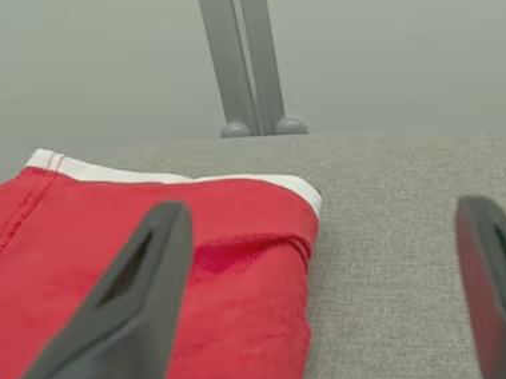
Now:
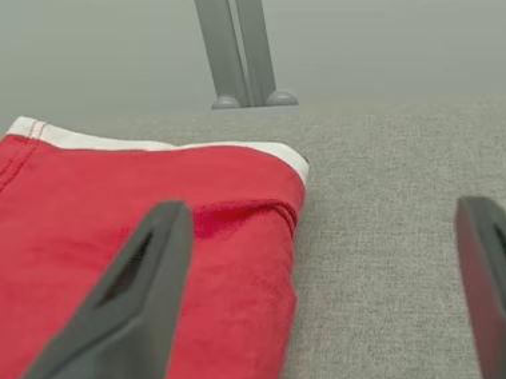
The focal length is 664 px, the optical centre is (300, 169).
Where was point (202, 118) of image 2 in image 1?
[213, 147]
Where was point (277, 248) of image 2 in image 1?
[291, 282]
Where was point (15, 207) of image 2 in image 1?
[34, 239]
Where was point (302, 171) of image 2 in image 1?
[315, 203]
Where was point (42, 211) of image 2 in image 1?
[60, 244]
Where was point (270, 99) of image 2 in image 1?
[279, 125]
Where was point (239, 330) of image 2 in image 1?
[256, 364]
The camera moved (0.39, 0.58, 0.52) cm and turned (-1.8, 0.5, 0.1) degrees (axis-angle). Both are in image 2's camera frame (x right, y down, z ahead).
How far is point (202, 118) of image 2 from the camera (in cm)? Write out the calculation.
Same point in image 1: (213, 147)
Lens distortion: small
Without the rotation = (213, 147) rotated by (1.8, -0.5, -0.1) degrees = (207, 126)
Parallax in y = 126 - 118 = 8 px, too small to triangulate
Depth by eye ≈ 47.8 cm
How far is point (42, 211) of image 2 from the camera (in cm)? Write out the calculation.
Same point in image 1: (60, 244)
Lens distortion: small
Without the rotation = (60, 244) rotated by (1.8, -0.5, -0.1) degrees = (54, 224)
Parallax in y = 224 - 211 = 13 px
Pixels from centre = 224 - 169 = 55 px
Depth = (focal length * move down - pixels from centre * move ahead) / parallax = (664 * 0.58 - 55 * 0.52) / 13 = (385.12 - 28.6) / 13 = 356.52 / 13 = 27.4 cm
